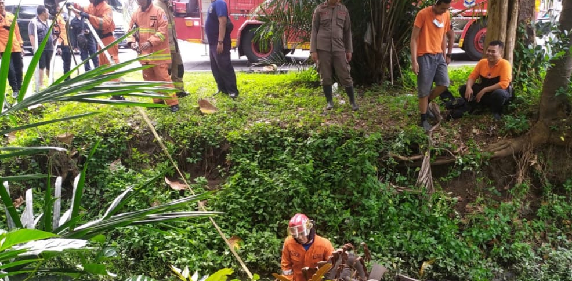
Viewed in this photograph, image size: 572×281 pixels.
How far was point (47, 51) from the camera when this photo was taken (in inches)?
321

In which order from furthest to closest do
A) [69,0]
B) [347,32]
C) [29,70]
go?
[69,0]
[347,32]
[29,70]

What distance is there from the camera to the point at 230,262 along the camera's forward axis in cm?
538

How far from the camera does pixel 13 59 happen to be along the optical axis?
24.9ft

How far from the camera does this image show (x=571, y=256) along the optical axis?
16.9 feet

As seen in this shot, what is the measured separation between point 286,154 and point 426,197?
1622 mm

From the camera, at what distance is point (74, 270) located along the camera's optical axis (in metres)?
1.28

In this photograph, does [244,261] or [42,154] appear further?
[42,154]

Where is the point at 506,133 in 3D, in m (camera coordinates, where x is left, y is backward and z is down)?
(-2.52, -6.03, -0.08)

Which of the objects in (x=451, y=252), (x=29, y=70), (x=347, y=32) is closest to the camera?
(x=29, y=70)

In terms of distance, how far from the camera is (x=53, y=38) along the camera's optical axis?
25.8 ft

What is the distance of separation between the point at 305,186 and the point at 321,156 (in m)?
0.43

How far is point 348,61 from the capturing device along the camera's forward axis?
660 cm

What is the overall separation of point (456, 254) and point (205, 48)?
696 cm

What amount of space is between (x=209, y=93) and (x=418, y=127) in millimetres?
3197

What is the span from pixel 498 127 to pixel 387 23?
216 centimetres

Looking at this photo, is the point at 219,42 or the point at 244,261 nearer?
the point at 244,261

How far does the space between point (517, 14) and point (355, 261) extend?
13.8 ft

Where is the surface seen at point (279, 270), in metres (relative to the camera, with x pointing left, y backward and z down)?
(0.07, -5.33, 1.31)

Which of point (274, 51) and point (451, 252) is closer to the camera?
point (451, 252)

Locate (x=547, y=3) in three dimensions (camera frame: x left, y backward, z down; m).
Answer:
(-3.79, -7.68, -1.99)

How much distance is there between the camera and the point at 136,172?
6.35m

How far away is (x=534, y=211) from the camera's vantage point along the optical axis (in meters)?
5.82
